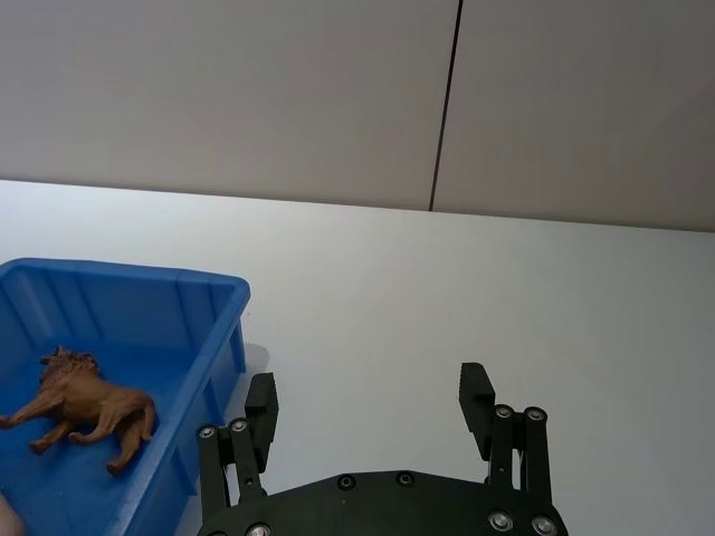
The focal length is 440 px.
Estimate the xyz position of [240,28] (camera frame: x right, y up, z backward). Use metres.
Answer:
(-0.123, 0.255, -0.463)

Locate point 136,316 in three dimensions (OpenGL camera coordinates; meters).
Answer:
(-0.167, -0.036, -0.332)

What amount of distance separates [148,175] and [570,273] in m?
0.525

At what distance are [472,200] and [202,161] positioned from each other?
34.1 centimetres

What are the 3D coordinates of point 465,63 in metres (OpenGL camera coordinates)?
(0.113, 0.214, -0.456)

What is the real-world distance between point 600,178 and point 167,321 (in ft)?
1.581

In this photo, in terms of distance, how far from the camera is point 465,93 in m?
0.472

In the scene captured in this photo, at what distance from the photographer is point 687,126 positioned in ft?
1.508

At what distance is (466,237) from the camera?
0.504 m

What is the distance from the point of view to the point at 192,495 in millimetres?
259

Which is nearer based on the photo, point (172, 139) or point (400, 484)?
point (400, 484)

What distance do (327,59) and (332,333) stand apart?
0.966 ft

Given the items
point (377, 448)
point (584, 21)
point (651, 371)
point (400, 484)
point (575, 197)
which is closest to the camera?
point (400, 484)

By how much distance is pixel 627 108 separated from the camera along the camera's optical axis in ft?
1.504

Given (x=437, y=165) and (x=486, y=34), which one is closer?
(x=486, y=34)

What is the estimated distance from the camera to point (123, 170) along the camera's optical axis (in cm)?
57.4

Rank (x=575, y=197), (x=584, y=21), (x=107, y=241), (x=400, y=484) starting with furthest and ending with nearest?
(x=575, y=197), (x=107, y=241), (x=584, y=21), (x=400, y=484)

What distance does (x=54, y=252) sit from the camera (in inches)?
17.72

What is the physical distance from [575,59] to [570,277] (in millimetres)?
220

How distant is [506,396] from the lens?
330 millimetres

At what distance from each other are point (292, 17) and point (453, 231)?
28.8 centimetres

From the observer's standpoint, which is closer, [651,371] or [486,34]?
[651,371]

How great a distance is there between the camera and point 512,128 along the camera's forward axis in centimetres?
48.7
